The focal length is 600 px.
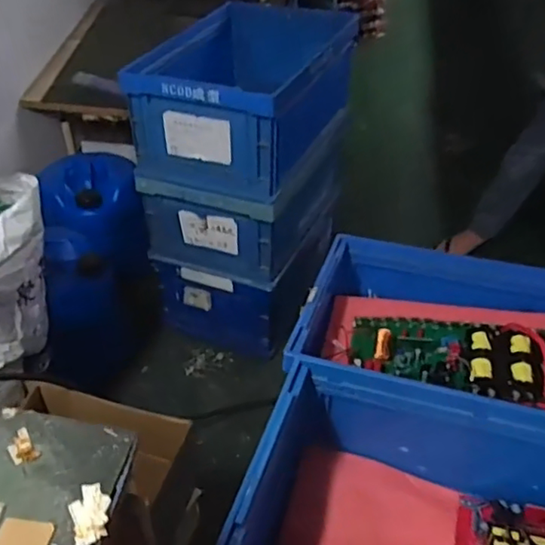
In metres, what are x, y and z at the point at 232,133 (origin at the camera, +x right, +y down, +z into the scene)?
(-0.087, -0.284, 1.292)

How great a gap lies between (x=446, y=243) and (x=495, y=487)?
4.012 feet

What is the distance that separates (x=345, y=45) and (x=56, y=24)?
103.8 centimetres

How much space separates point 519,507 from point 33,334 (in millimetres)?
859

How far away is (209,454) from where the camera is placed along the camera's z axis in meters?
1.429

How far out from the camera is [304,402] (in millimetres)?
897

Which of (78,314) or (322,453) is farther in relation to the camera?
(78,314)

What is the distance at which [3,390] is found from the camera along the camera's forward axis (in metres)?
1.090

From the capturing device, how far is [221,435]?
1477 mm

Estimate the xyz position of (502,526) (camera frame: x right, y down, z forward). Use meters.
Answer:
(0.329, 0.367, 0.857)

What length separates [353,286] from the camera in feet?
4.154

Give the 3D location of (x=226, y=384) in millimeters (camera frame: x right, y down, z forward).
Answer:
(-125, 304, 1584)

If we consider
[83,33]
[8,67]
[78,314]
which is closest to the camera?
[78,314]

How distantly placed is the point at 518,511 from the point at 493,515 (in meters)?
0.041

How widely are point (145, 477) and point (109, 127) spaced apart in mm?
1244

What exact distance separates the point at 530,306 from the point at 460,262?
0.162 metres

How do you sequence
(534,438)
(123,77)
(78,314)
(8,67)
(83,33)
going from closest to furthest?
(534,438) → (123,77) → (78,314) → (8,67) → (83,33)

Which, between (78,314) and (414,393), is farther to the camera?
(78,314)

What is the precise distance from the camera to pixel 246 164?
1326 millimetres

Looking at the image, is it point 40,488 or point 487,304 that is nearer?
point 40,488

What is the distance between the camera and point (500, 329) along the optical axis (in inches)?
42.25

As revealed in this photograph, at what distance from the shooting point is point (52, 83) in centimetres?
191.2

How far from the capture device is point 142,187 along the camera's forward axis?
145.7 centimetres
